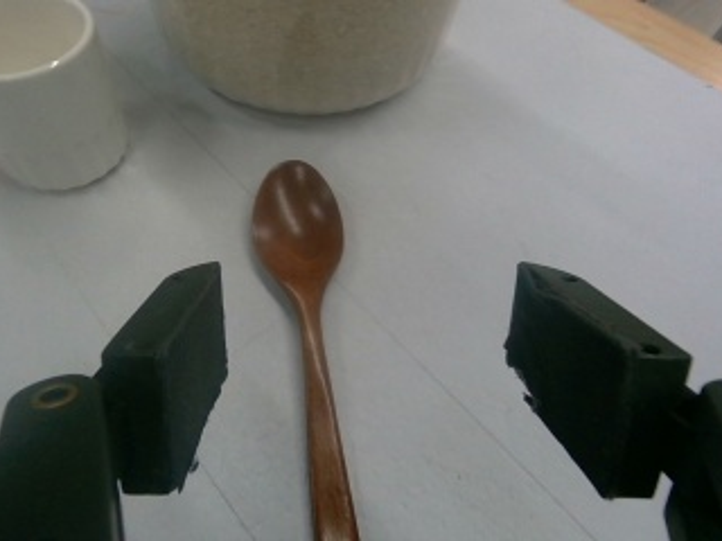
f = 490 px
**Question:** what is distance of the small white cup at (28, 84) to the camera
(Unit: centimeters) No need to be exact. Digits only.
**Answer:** 18

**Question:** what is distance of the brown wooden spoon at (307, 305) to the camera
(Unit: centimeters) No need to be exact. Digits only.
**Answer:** 21

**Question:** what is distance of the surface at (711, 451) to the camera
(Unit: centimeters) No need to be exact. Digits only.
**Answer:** 6

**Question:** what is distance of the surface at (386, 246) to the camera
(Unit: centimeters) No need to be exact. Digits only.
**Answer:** 24

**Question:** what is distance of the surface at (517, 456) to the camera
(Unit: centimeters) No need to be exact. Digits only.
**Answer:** 20

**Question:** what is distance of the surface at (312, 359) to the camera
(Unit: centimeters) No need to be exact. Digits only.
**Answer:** 20

